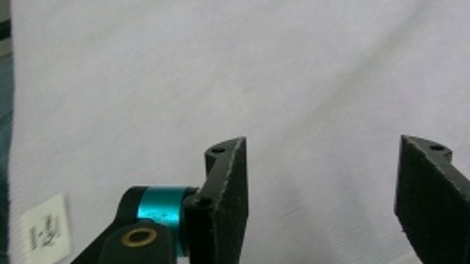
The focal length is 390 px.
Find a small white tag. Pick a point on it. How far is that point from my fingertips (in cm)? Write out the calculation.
Where the fingertips would meet: at (313, 176), depth ≈ 11.2 cm
Small white tag: at (47, 227), depth ≈ 15.6 cm
Ahead = object depth - fingertip depth = 15.6 - 11.2 = 4.4 cm
Right of the fingertips ≈ -10.5 cm
Down from the fingertips ≈ 2.4 cm
Total distance = √(ahead² + right² + down²) = √(4.4² + (-10.5)² + 2.4²) = 11.6 cm
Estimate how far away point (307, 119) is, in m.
0.170
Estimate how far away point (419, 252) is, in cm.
9.0
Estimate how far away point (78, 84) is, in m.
0.204
